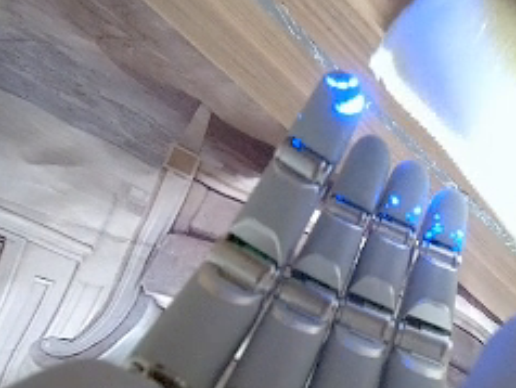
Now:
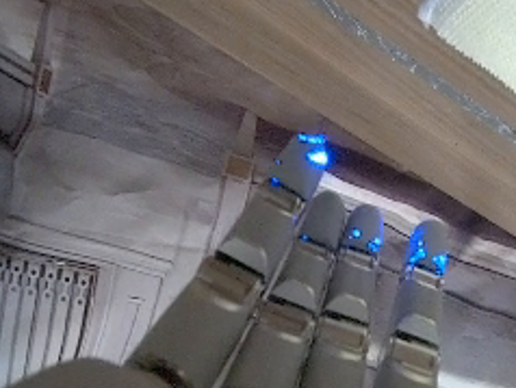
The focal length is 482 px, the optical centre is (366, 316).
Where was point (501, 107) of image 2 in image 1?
[450, 164]
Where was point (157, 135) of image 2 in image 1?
[96, 110]
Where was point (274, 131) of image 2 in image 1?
[227, 131]
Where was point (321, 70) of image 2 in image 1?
[281, 82]
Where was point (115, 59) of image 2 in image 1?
[62, 20]
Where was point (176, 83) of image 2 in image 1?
[127, 59]
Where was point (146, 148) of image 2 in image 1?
[81, 121]
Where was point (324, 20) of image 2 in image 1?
[282, 35]
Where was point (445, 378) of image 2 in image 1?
out of view
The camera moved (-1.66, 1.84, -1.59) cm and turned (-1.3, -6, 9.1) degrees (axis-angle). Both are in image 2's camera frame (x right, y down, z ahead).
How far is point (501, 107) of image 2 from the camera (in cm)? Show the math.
Match in image 1: (450, 164)
Lens distortion: small, but non-square pixels can throw off triangulation
Depth ≈ 27.8 cm
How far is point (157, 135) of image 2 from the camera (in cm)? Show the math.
Match in image 1: (96, 110)
Lens distortion: small, but non-square pixels can throw off triangulation
Depth ≈ 46.4 cm
